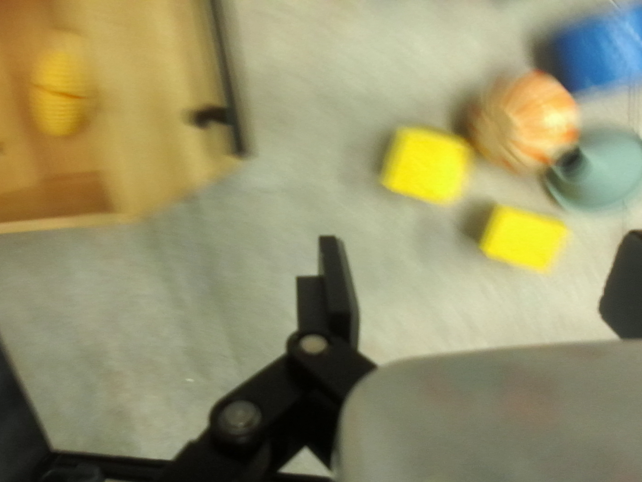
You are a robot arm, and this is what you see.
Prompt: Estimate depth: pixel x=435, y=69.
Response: 30.3cm or so.

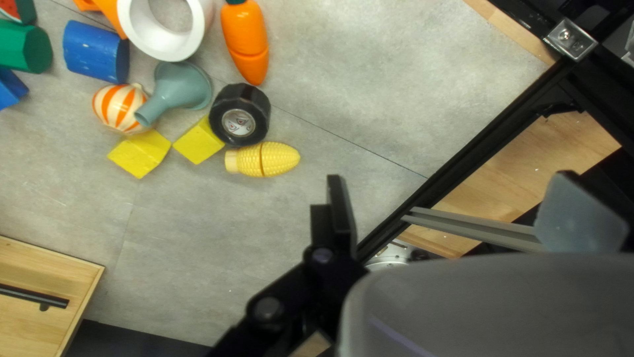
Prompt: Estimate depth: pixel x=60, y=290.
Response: 53.2cm or so.

